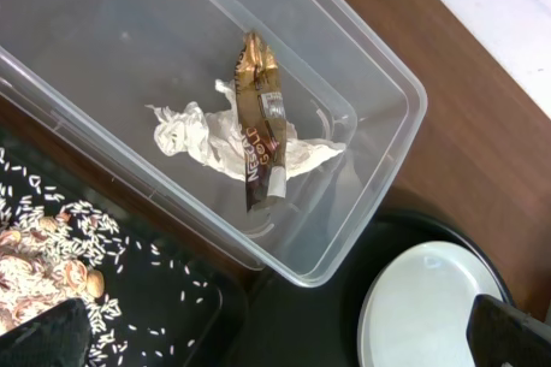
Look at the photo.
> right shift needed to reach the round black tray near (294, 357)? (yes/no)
yes
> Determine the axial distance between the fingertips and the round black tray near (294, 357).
roughly 0.168 metres
